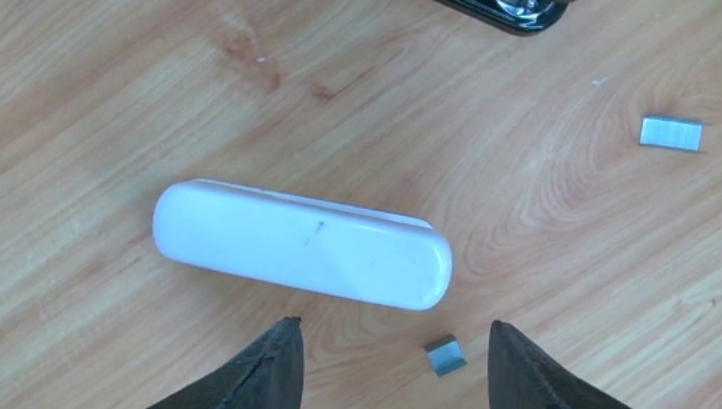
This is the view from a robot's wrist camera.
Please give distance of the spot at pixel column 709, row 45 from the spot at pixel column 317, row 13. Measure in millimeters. 170 millimeters.
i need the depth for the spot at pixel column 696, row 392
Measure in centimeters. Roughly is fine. 28 centimeters.
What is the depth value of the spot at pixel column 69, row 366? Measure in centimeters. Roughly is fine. 25 centimeters.
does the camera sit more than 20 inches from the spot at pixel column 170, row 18 Nope.
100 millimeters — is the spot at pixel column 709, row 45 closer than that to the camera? Nope.
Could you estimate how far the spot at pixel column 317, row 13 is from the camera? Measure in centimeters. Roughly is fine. 25 centimeters.
